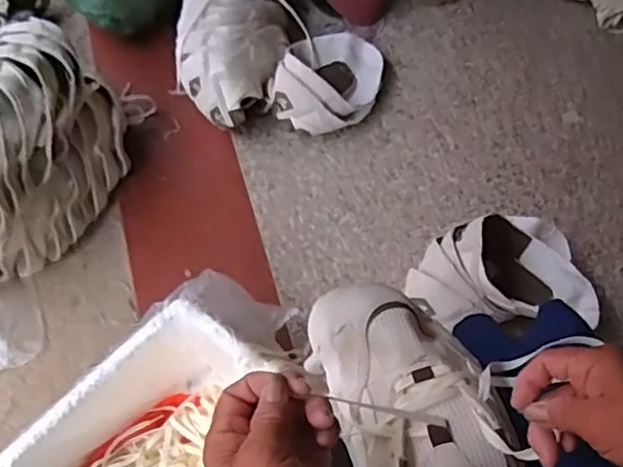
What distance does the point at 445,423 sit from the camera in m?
0.416

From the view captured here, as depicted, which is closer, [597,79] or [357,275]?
[357,275]

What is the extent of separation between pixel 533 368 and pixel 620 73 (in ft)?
3.487

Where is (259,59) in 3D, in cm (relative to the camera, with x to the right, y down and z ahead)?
(-8.0, -30.3, 121.9)

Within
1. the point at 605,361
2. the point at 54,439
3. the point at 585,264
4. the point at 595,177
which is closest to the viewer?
the point at 605,361

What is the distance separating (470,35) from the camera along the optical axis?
134.2 centimetres

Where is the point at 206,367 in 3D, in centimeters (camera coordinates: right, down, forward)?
(-14.4, 19.3, 89.7)

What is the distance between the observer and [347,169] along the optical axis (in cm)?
115.5

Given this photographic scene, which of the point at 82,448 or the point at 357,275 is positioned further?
the point at 357,275

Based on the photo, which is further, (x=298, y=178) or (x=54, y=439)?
(x=298, y=178)

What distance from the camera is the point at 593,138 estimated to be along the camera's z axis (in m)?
1.137

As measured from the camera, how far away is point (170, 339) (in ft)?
2.760

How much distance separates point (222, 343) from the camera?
0.797 m

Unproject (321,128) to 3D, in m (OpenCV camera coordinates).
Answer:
(0.028, -0.180, 1.161)

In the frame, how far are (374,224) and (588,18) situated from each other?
2.253 ft

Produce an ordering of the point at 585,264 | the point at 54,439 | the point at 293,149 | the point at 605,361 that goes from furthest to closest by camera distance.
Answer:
1. the point at 293,149
2. the point at 585,264
3. the point at 54,439
4. the point at 605,361

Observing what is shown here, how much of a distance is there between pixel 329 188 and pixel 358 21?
1.453 feet

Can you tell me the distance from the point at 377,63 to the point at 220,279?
0.590 meters

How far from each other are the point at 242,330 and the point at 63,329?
35.6 cm

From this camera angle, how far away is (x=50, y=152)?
3.472 ft

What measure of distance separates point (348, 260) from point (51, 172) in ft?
1.549

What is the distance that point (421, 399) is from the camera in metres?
0.432

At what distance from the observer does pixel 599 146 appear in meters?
1.123
